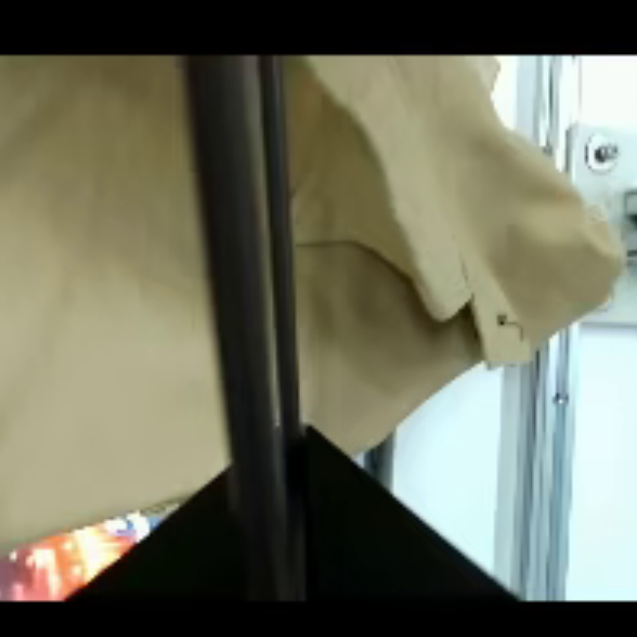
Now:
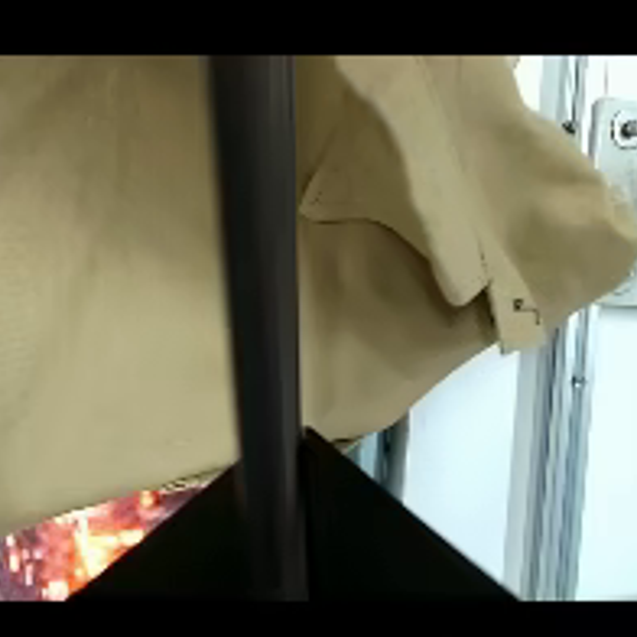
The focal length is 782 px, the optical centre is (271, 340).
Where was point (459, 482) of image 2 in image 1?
[447, 500]
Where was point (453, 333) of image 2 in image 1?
[435, 355]
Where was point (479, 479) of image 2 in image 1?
[466, 496]
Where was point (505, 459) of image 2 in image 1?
[491, 477]
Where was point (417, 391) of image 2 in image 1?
[401, 413]
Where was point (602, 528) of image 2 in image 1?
[589, 542]
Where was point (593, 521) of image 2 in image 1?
[579, 536]
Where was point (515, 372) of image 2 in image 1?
[498, 390]
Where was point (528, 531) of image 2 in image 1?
[515, 547]
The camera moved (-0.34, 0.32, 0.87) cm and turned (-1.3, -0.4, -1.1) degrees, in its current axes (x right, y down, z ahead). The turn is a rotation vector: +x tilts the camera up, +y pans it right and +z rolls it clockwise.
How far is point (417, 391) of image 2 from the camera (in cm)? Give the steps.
Match in image 1: (401, 413)
Lens distortion: small
Corrected for the turn = (401, 413) rotated by (1.3, 0.4, 1.1) degrees = (405, 398)
Shift in x = 405 - 417 = -12 px
Pixels from centre = 405 - 271 = 134 px
Depth = (focal length · move right - pixels from centre · move ahead) / shift = (782 · (-0.34) - 134 · 0.87) / (-12) = (-265.88 - 116.58) / (-12) = -382.46 / (-12) = 31.9 cm
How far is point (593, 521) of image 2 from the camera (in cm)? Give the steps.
Match in image 1: (579, 536)
Lens distortion: small
Corrected for the turn = (579, 536) rotated by (1.3, 0.4, 1.1) degrees = (580, 524)
Shift in x = 580 - 593 = -13 px
Pixels from centre = 580 - 271 = 309 px
Depth = (focal length · move right - pixels from centre · move ahead) / shift = (782 · (-0.34) - 309 · 0.87) / (-13) = (-265.88 - 268.83) / (-13) = -534.71 / (-13) = 41.1 cm
